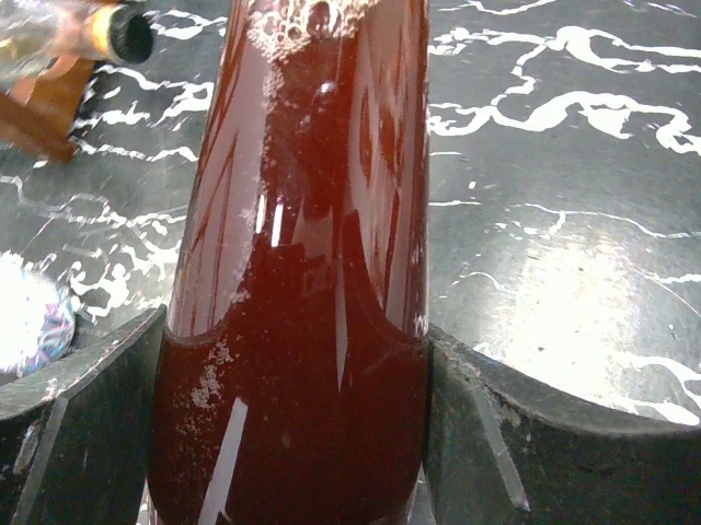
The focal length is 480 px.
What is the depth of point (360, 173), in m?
0.098
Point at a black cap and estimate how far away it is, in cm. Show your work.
Location: (131, 33)
Edge pixels: (110, 33), (151, 33)
Span in pixels = 151 - 110 = 41 px
Physical span ≈ 2.3 cm
Distance = focal length × physical span / span in pixels = 480 × 2.3 / 41 = 26.9 cm
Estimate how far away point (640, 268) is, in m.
0.213
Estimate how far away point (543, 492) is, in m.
0.066
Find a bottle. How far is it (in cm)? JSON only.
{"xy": [289, 415], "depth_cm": 9.1}
